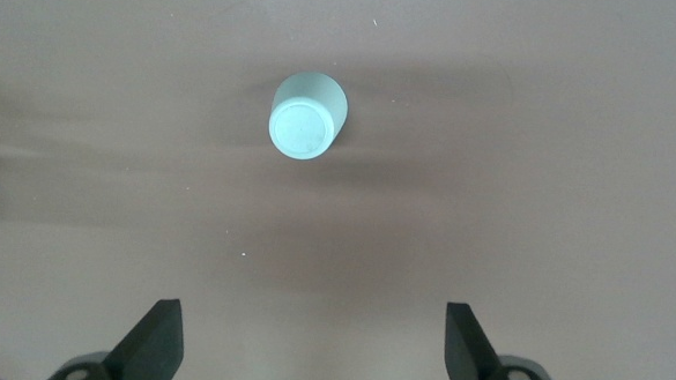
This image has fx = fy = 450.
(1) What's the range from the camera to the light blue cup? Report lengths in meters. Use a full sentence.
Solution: The estimated depth of the light blue cup from the camera is 0.38 m.
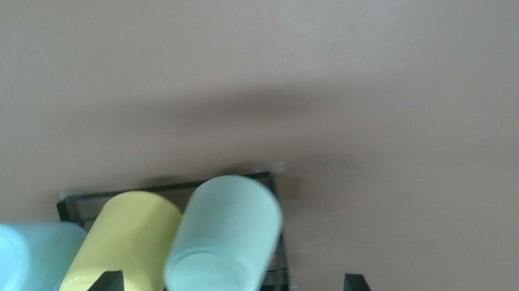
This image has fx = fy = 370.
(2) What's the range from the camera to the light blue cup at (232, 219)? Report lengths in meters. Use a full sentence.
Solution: The estimated depth of the light blue cup at (232, 219) from the camera is 0.24 m.
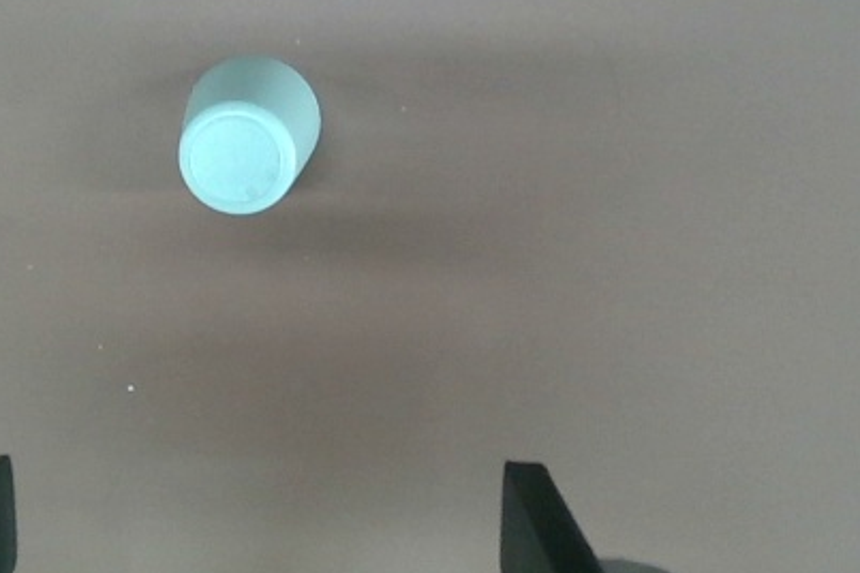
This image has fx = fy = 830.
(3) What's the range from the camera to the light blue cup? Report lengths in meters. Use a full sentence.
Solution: The estimated depth of the light blue cup from the camera is 0.39 m.
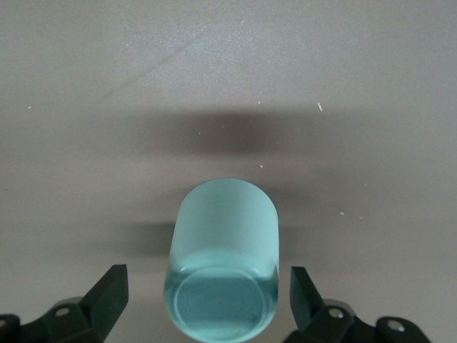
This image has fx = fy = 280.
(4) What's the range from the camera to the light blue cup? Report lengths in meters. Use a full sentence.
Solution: The estimated depth of the light blue cup from the camera is 0.13 m.
